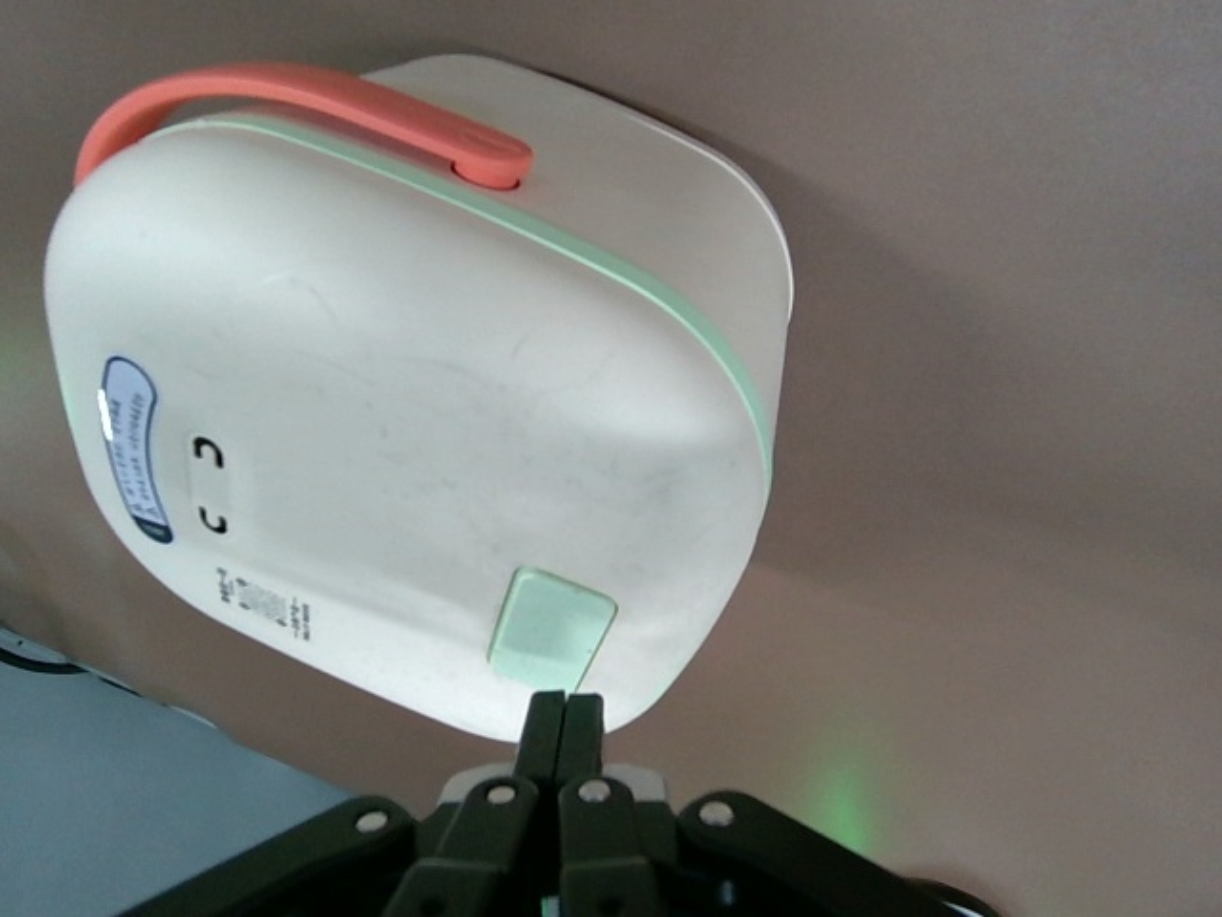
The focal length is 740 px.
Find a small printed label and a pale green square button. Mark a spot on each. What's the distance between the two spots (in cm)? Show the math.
Small printed label: pixel (125, 396), depth ≈ 17.4 cm
Pale green square button: pixel (554, 625), depth ≈ 18.3 cm
Offset in the image plane ≈ 11.7 cm
Depth offset = 18.3 - 17.4 = 0.9 cm
Straight-line distance = √(offset in the image plane² + depth offset²) = √(11.7² + 0.9²) = 11.7 cm
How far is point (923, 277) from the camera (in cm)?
29.1
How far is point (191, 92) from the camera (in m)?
0.173
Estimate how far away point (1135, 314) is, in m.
0.277
